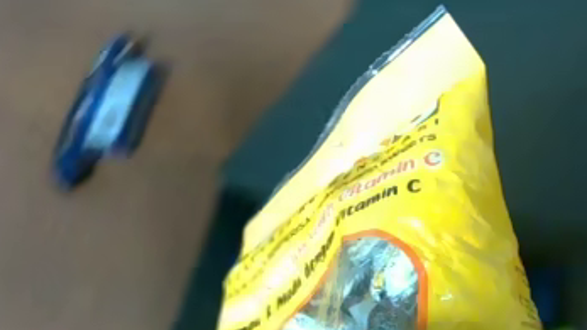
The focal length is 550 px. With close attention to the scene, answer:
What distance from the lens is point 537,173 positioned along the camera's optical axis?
0.801 feet

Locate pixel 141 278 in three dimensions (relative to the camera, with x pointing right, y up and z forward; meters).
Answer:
(-0.114, -0.086, 0.421)

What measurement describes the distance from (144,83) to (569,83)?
1.096 ft

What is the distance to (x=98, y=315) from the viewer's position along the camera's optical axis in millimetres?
427

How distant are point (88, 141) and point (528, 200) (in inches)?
14.44

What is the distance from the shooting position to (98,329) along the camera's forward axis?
42.1 cm

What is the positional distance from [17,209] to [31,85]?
13.9 cm

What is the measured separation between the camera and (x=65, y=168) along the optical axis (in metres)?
0.472

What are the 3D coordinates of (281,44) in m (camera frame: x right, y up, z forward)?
(-0.008, 0.095, 0.444)

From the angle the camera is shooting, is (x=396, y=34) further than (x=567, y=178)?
Yes

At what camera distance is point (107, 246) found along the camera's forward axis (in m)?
0.450

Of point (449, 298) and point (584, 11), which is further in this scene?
point (584, 11)

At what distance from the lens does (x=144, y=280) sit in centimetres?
41.9

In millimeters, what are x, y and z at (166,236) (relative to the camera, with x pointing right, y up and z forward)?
(-95, -55, 425)

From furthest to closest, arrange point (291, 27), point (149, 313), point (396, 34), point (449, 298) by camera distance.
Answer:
point (291, 27) > point (149, 313) > point (396, 34) > point (449, 298)

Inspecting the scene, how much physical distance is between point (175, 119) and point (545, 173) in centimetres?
31.4

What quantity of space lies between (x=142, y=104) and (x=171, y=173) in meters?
0.072

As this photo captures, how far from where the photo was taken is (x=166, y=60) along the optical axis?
503 mm

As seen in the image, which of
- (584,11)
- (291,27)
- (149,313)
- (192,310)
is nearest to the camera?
(192,310)

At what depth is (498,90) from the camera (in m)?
0.299

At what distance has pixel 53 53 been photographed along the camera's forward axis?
0.591m

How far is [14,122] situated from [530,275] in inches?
20.44

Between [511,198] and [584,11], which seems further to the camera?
[584,11]
